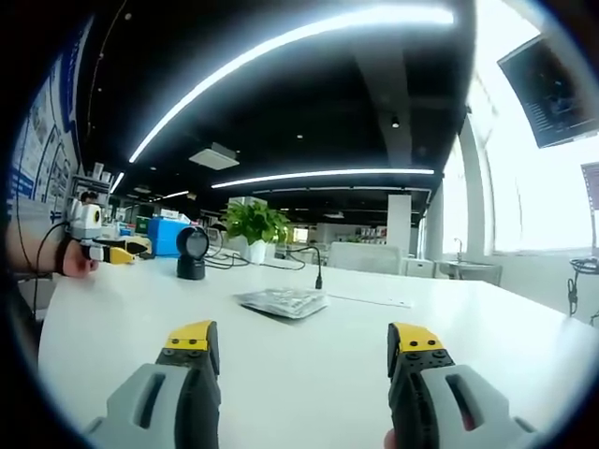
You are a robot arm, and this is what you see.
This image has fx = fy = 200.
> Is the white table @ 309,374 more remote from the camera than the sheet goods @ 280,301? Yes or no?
No.
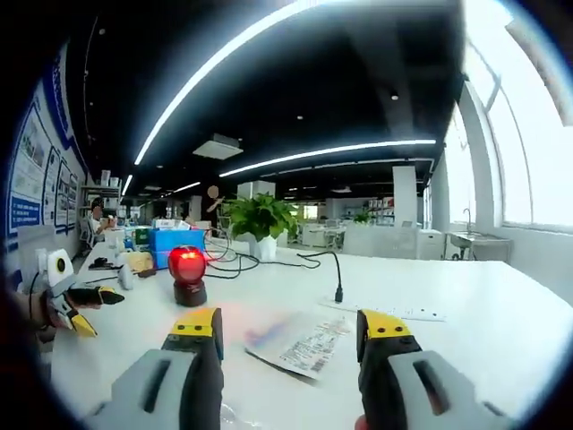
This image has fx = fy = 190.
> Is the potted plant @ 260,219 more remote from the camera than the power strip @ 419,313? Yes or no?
Yes.
